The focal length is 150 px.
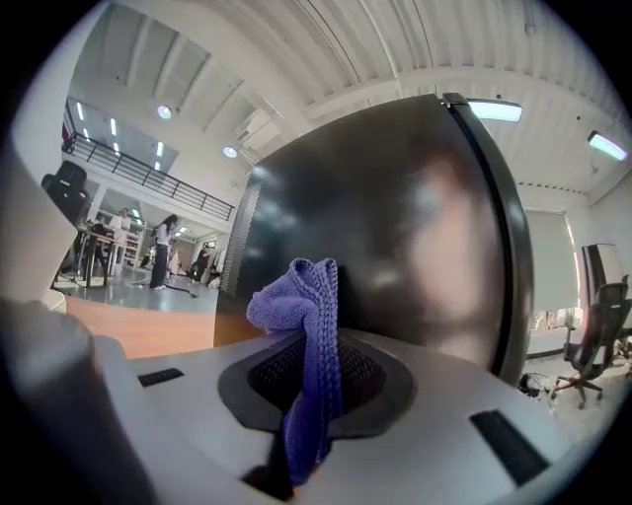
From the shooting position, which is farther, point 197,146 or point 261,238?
point 197,146

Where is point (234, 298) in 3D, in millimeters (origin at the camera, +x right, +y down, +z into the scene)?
(-127, 65, 198)

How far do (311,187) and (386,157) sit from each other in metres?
0.09

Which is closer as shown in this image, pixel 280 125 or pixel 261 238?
pixel 261 238

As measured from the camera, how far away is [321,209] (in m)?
0.15

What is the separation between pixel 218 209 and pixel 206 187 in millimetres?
1091

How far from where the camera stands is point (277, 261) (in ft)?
0.54

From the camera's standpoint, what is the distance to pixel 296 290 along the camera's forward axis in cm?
10.5

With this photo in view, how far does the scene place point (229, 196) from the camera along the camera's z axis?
242.67 inches

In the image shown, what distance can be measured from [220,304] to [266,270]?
5.14 inches

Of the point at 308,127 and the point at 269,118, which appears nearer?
the point at 308,127

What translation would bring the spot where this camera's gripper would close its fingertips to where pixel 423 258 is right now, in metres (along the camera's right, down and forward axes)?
(0.076, -0.050, -0.016)

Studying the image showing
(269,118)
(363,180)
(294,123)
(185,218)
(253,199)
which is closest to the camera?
(363,180)

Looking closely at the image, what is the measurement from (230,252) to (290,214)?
14.2 centimetres

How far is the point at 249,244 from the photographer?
206 mm

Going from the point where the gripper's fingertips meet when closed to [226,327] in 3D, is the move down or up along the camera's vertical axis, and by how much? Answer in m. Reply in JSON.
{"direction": "down", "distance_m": 0.061}

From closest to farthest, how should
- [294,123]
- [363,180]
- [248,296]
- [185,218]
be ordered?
[363,180], [248,296], [294,123], [185,218]

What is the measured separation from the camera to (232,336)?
0.18 m

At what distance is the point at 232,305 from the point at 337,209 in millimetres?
198

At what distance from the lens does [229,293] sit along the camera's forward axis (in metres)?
0.21

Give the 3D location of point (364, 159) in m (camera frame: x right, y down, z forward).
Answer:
(0.045, -0.097, 0.134)

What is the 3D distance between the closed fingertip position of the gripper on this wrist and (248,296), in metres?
0.12

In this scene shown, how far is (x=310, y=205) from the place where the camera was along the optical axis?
15.7cm

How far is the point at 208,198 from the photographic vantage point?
211.29 inches

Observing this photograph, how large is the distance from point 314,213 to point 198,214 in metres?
7.20

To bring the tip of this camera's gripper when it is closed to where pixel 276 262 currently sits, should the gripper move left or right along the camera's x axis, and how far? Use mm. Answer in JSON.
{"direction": "left", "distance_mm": 44}

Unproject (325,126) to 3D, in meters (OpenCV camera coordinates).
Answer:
(0.007, -0.193, 0.186)
